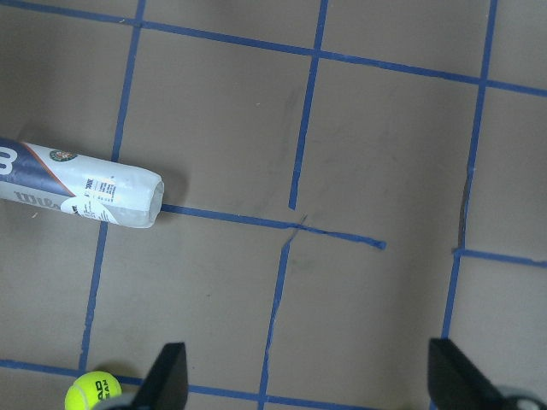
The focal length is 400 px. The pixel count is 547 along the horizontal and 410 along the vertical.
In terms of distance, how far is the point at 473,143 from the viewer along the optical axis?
0.547 metres

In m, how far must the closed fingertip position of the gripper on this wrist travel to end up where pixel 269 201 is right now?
0.381

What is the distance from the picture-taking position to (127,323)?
20.75 inches

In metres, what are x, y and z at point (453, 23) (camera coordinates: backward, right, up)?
(-0.545, 0.247, 0.253)

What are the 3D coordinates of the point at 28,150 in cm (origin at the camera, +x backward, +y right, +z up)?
(-45.9, -28.6, 6.5)

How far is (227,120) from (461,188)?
1.092 feet

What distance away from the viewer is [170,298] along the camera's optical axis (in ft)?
1.738

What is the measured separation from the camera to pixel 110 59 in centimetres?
52.6

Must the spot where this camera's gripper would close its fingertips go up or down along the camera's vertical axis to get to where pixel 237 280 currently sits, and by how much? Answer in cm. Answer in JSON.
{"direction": "down", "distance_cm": 4.2}

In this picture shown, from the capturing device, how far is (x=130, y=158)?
1.732 feet

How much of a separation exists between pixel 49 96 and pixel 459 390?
573 millimetres

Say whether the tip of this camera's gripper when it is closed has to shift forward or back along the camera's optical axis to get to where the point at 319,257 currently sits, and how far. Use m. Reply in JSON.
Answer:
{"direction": "forward", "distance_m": 0.378}

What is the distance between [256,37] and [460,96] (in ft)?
0.952

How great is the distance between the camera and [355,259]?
21.27 inches

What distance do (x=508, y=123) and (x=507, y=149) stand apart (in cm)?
3.7

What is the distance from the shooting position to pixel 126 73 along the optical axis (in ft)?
1.729

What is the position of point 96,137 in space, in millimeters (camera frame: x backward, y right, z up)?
(-526, -237, 91)

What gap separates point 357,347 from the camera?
540 mm

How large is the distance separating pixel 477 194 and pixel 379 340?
0.243m

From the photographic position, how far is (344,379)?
0.540 m

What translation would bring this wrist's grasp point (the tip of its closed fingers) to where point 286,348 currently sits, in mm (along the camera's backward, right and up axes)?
(-376, 4, -134)

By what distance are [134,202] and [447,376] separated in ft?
1.314
